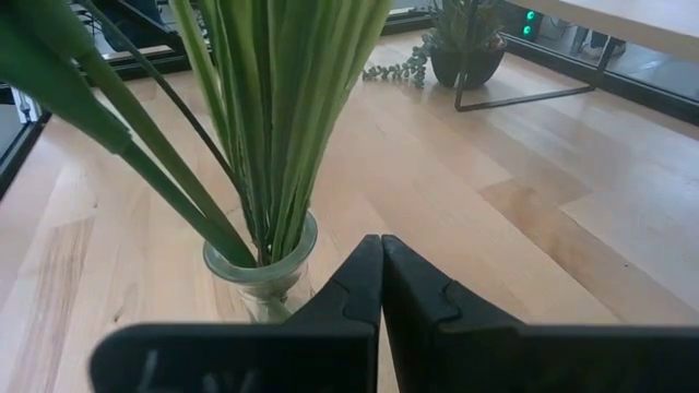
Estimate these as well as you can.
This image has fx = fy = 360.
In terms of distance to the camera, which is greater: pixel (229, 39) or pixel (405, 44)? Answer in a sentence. Pixel (405, 44) is deeper.
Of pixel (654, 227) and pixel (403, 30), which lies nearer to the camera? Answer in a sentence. Pixel (654, 227) is nearer the lens.
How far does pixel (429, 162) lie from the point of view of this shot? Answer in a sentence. I'd say 360 mm.
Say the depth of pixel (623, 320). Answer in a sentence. I'd estimate 217 mm.
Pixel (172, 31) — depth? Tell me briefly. Approximately 579 mm.
